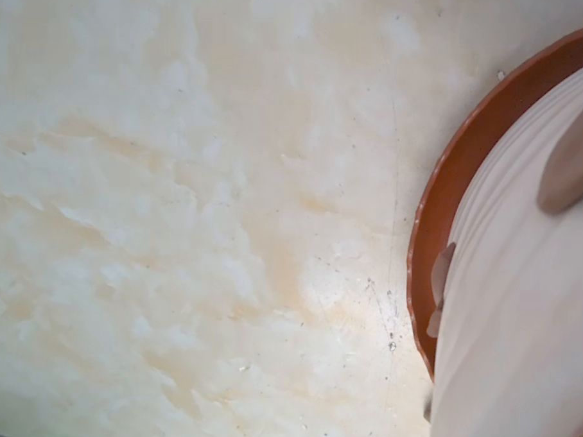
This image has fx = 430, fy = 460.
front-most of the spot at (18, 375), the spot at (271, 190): The spot at (271, 190).
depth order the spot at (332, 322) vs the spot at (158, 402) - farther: The spot at (158, 402).
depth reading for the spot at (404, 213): 0.209m.
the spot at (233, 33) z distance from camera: 0.211m.
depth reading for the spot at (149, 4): 0.220m.
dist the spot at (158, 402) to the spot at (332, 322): 0.124m.
